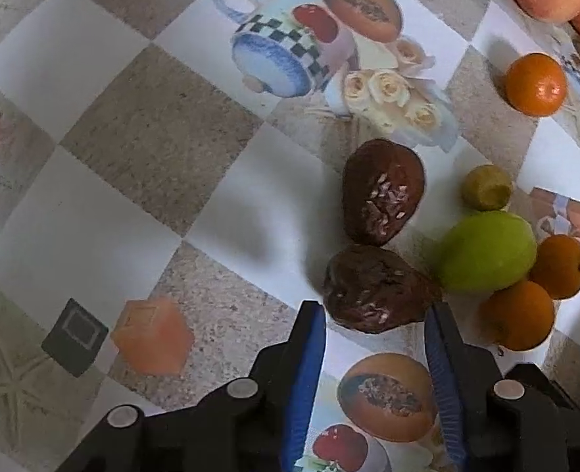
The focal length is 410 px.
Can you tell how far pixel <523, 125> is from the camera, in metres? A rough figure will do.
Approximately 0.21 metres.
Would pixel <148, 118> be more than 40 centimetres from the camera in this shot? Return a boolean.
False
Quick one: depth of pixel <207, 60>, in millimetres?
Approximately 170 millimetres.
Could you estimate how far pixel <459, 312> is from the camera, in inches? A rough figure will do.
Approximately 7 inches.
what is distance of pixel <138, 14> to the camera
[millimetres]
Approximately 163 millimetres.
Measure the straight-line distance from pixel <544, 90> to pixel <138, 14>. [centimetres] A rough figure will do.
Approximately 22 centimetres.
